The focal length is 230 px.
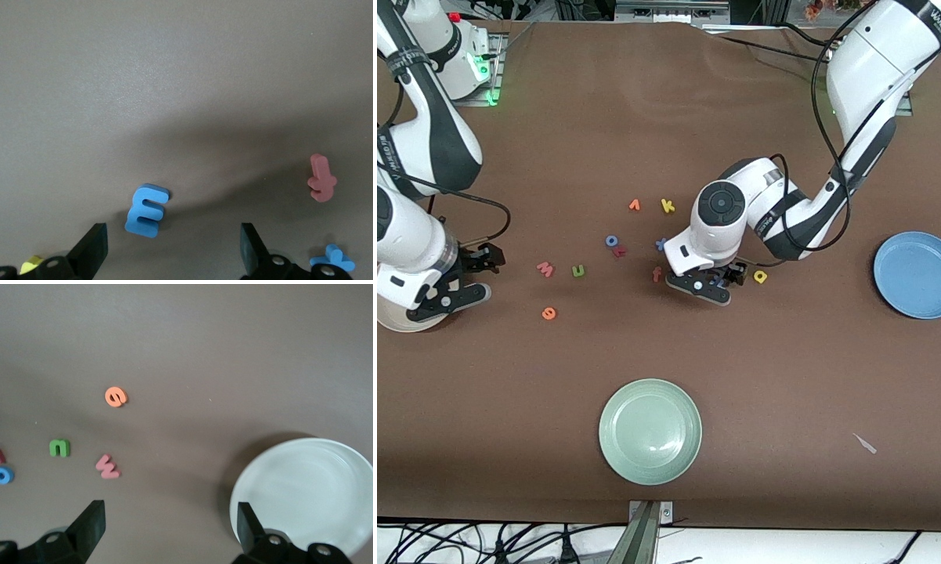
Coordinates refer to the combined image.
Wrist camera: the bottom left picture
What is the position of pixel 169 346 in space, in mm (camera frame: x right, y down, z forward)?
(-23, -98, 282)

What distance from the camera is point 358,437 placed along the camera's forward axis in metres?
0.301

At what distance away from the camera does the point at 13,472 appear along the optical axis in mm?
327

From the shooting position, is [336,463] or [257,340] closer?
[257,340]

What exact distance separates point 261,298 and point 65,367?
258mm

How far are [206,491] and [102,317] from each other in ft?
0.882

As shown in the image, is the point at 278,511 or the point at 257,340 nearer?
the point at 257,340

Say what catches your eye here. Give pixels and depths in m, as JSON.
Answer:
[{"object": "beige plate", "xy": [308, 488], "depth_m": 0.316}]

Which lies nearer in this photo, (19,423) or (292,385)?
(292,385)

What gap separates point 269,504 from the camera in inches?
12.69

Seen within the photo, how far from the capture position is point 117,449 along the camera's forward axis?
0.314m

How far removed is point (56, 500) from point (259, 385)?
0.335 metres

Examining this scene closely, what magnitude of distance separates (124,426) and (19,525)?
23.7cm

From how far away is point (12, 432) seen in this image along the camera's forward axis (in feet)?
1.028

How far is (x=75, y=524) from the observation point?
0.390 ft

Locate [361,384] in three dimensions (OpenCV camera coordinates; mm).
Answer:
(221, -51, 286)

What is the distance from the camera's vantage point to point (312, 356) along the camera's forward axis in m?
0.280

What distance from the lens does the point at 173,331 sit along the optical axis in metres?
0.277
